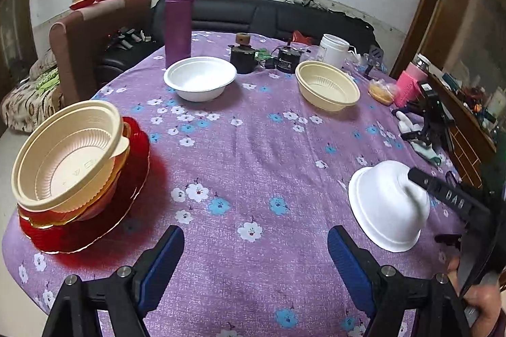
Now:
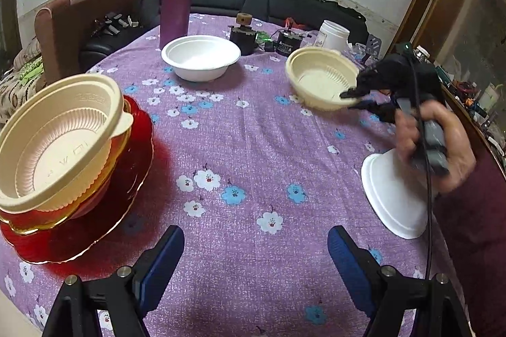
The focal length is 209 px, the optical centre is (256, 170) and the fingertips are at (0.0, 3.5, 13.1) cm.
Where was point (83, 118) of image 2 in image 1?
[92, 137]
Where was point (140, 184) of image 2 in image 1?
[136, 195]
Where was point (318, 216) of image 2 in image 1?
[297, 228]
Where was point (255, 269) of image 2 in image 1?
[232, 271]
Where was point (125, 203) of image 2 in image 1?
[123, 208]
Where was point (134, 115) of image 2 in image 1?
[135, 136]
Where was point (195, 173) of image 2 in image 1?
[187, 186]
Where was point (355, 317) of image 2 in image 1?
[328, 325]
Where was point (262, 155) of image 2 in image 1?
[250, 170]
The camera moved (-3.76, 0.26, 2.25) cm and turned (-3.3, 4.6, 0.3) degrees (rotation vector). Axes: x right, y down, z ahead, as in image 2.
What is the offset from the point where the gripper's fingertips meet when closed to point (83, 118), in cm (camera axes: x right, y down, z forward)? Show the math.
Same point in image 1: (92, 137)
Lens distortion: large, but it mostly cancels out here
With the camera's turn undone = (92, 137) rotated by (3.3, -4.6, -0.3) degrees = (61, 123)
Parallax in x = 61 − 83 = -22 px
Pixels from centre = 61 − 256 = -195 px
Depth = (focal length × move right − pixels from centre × move ahead) / parallax = (209 × (-3.76) − (-195) × 2.25) / (-22) = (-785.84 − (-438.75)) / (-22) = -347.09 / (-22) = 15.8 cm
Right of the camera ≈ -18.2 cm
Down from the camera ≈ -5.5 cm
Offset = (right, down, depth) − fingertips = (-18.2, -5.5, 15.8) − (0.0, 3.5, 13.1) = (-18.2, -9.0, 2.7) cm
Between the fingers? no
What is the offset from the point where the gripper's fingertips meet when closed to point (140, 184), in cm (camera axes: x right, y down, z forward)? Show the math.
Same point in image 1: (136, 195)
Lens distortion: too large to triangulate
Depth by eye ≈ 14.0 cm
Right of the camera ≈ -8.7 cm
Down from the camera ≈ 1.1 cm
Offset = (right, down, depth) − fingertips = (-8.7, 1.1, 14.0) − (0.0, 3.5, 13.1) = (-8.7, -2.4, 0.9) cm
Between the fingers? no
